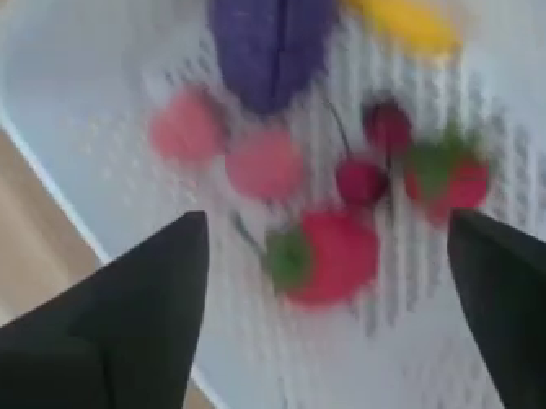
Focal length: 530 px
Q: After turning the image 90 degrees clockwise, is the pink ball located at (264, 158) below or above the red berry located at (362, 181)?
A: Above
Q: Which way, left or right in the image, would the red berry be shoved if the pink ball were pushed straight into it?
A: Right
